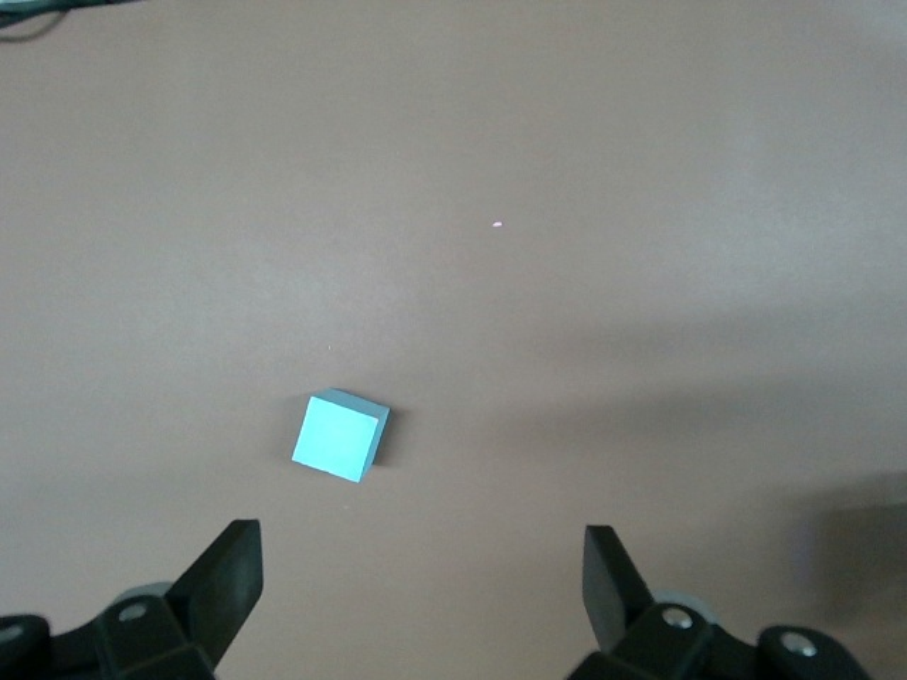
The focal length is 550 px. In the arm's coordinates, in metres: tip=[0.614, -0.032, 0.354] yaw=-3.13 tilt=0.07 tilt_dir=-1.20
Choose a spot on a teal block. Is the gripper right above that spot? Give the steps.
Teal block: at (345, 424)
Where the gripper would land: (458, 403)
Gap right in the picture ≈ -0.095 m
Gap up in the picture ≈ -0.009 m
Picture right, in the arm's axes = (cos(yaw), sin(yaw)) = (cos(-3.13), sin(-3.13)) = (-1.000, -0.012)
Picture up, in the arm's axes = (-sin(yaw), cos(yaw)) = (0.012, -1.000)
Move = gap right * picture right + gap up * picture up = -0.095 * (-1.000, -0.012) + (-0.009) * (0.012, -1.000) = (0.095, 0.010) m
New position = tip + move = (0.614, -0.032) + (0.095, 0.010) = (0.709, -0.022) m
Length of the move = sqrt(0.095^2 + 0.010^2) = 0.096 m
Lined up (within 0.02 m)? 0.096 >= 0.02, so no
